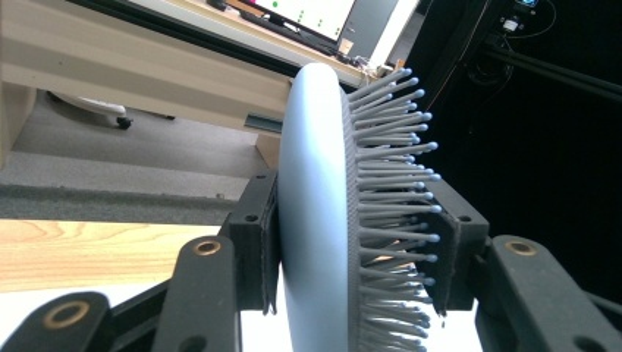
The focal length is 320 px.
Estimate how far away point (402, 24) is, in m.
4.577
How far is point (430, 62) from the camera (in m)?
1.219
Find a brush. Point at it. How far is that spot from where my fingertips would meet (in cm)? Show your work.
Where the fingertips would meet: at (338, 197), depth: about 11.4 cm
Brush: at (357, 201), depth: about 8.6 cm
Ahead = object depth - fingertip depth = 8.6 - 11.4 = -2.8 cm
Right of the fingertips: about 0.3 cm
Down from the fingertips: about -0.1 cm
Straight-line distance = sqrt(ahead^2 + right^2 + down^2) = sqrt((-2.8)^2 + 0.3^2 + (-0.1)^2) = 2.8 cm
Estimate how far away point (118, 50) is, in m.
1.043
